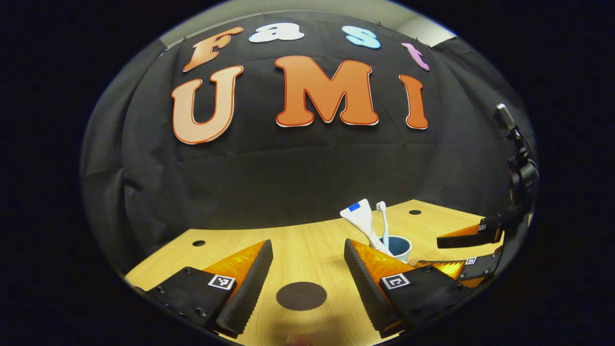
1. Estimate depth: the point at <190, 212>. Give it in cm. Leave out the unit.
48.0
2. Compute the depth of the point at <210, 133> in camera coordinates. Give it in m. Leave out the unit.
0.424
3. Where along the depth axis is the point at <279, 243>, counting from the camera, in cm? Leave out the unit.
45.4
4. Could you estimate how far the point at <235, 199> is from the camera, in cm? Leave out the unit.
49.8
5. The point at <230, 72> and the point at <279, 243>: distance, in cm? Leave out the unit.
70.3
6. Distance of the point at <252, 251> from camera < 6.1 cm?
No
